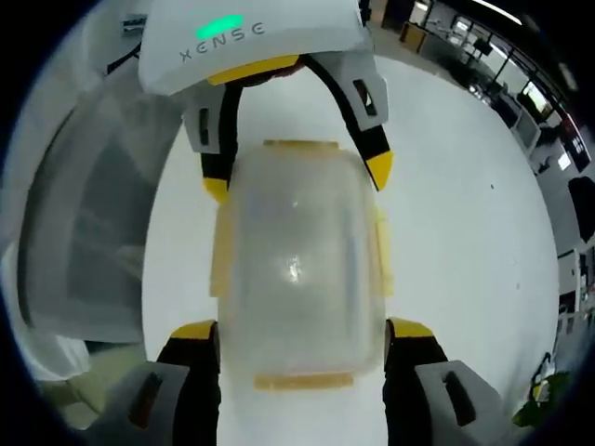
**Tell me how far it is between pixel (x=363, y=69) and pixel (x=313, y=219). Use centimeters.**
Approx. 10.7 cm

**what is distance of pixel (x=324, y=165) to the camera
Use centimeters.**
Approx. 15.5 cm

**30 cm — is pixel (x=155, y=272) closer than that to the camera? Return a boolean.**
True

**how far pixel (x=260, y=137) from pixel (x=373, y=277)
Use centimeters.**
Approx. 22.0 cm

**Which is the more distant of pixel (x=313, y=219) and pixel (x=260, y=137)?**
Pixel (x=260, y=137)

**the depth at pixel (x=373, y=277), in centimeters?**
Approx. 13.4 cm

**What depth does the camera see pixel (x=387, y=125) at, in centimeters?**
Approx. 26.6 cm

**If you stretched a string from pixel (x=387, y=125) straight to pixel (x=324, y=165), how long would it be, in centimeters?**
Approx. 20.0 cm

